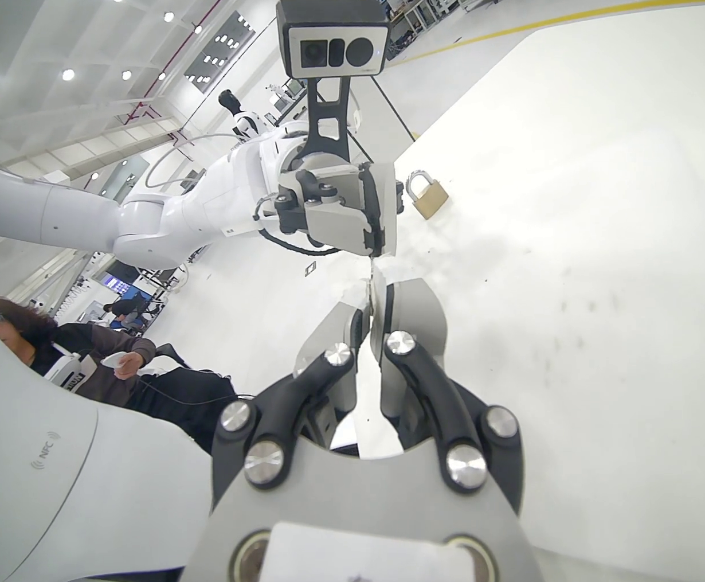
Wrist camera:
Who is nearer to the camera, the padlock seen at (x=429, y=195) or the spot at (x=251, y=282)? the padlock seen at (x=429, y=195)
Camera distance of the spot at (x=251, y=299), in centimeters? about 313.3 centimeters
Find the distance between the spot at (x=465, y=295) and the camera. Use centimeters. about 26.9 centimeters
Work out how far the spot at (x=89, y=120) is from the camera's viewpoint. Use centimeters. about 457.1 centimeters
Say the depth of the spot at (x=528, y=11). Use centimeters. about 253.4 centimeters
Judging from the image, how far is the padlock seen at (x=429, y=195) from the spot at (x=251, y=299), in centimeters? about 304.4 centimeters
